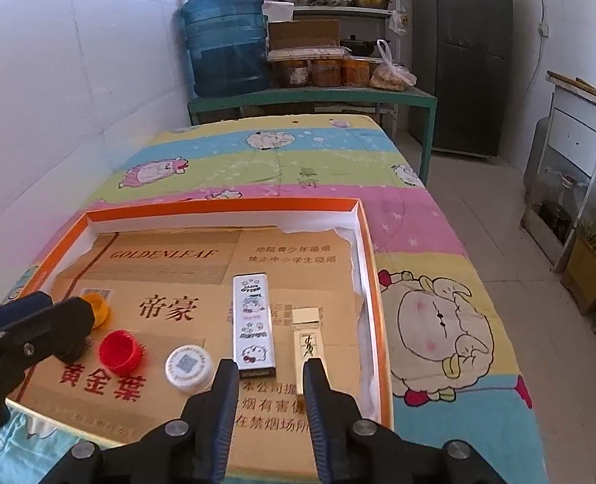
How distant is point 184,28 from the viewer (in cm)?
80.8

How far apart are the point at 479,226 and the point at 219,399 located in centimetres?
144.5

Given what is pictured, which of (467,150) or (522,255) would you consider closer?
(522,255)

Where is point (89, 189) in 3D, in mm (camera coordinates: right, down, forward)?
(-349, -102, 442)

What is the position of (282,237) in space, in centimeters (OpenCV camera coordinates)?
(-1.5, -0.4, 29.4)

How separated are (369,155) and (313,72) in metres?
0.662

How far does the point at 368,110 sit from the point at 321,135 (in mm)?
1254

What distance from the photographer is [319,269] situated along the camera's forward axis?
0.833ft

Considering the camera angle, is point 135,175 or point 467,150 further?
point 467,150

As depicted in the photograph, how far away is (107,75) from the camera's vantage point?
0.474m

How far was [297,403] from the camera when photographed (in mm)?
164

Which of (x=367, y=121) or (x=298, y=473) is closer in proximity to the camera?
(x=298, y=473)

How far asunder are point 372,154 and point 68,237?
432 mm

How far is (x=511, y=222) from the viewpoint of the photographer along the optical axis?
4.237ft

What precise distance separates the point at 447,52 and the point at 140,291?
6.759 feet

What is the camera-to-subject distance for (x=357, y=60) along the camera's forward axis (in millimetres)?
937

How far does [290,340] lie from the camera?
7.84 inches

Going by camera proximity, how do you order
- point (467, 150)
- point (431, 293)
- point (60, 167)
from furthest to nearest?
1. point (467, 150)
2. point (60, 167)
3. point (431, 293)

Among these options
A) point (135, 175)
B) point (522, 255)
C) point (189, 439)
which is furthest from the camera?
point (522, 255)

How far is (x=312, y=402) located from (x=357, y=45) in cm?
221.5

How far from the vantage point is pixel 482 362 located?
0.587 feet

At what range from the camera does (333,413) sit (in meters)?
0.081

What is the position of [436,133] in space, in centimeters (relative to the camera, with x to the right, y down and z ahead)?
(90.8, -73.5, 184.3)
